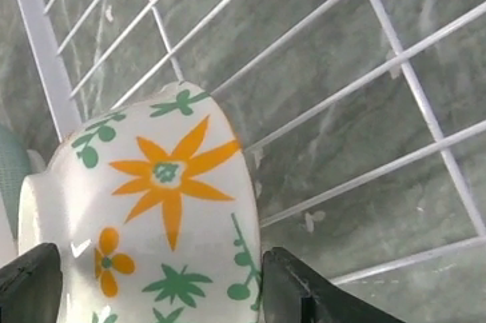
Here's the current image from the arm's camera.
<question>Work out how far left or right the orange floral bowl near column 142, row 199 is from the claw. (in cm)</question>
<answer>left by 0.8cm</answer>
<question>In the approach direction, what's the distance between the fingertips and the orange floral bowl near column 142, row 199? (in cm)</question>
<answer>0.8cm</answer>
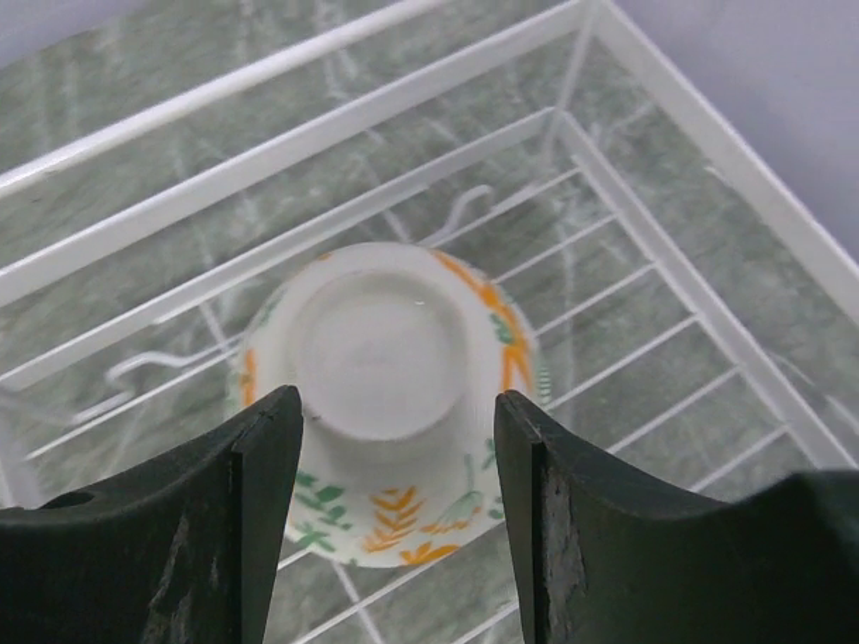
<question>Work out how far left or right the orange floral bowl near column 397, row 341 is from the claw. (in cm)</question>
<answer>left by 0.3cm</answer>
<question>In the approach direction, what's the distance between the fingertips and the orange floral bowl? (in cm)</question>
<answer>2.1cm</answer>
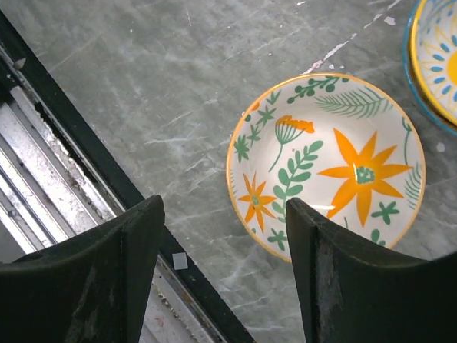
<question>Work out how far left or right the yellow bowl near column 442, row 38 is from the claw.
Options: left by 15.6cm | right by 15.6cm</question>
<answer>right by 15.6cm</answer>
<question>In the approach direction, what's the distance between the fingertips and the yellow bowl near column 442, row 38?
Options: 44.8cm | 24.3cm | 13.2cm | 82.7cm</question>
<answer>13.2cm</answer>
